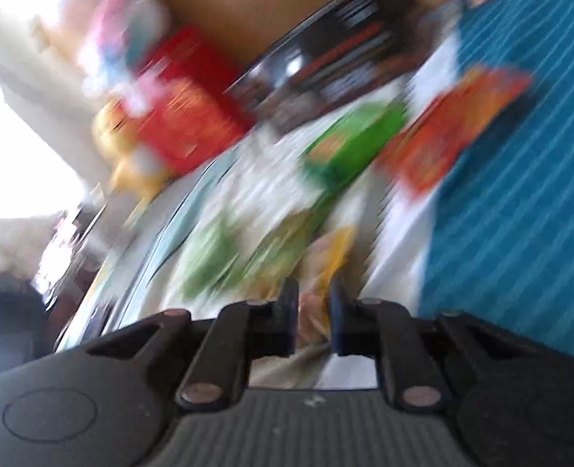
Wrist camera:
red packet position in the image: (451, 132)
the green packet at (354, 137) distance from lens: 230 millimeters
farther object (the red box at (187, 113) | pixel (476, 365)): The red box at (187, 113)
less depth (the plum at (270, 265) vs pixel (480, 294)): No plum in view
